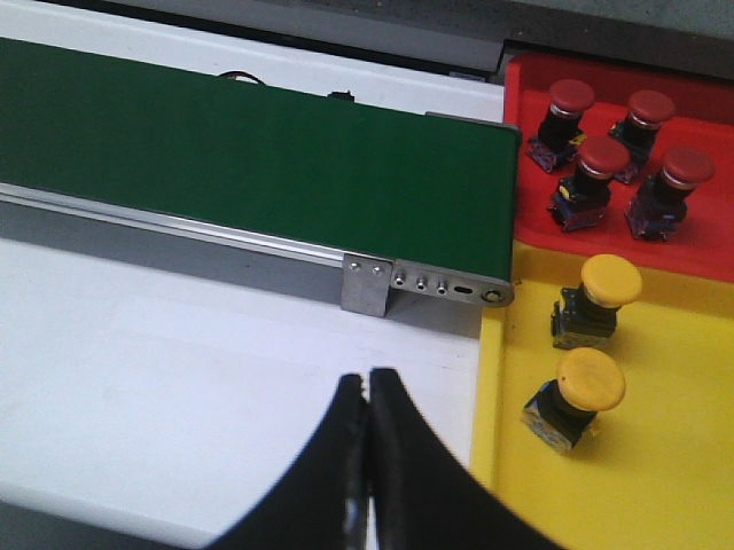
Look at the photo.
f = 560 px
Is the red button at x=571, y=96 neither right of the centre nor in the exact middle of the photo? no
To set a block down between the yellow button at x=590, y=377 and the small metal bracket at x=365, y=275 in the image, which side of the small metal bracket at x=365, y=275 should it go on, left or right? right
Which side of the yellow button at x=590, y=377 would you tap to send it toward the middle of the picture, right or left? right
In a depth image where larger numbers mean farther from the camera, which would have the smaller value, the red button at x=571, y=96 or the yellow button at x=590, y=377? the yellow button
If pixel size alone were used to judge real size, would that method underestimate or overestimate the red button at x=571, y=96 relative to the yellow button at x=590, y=377? underestimate
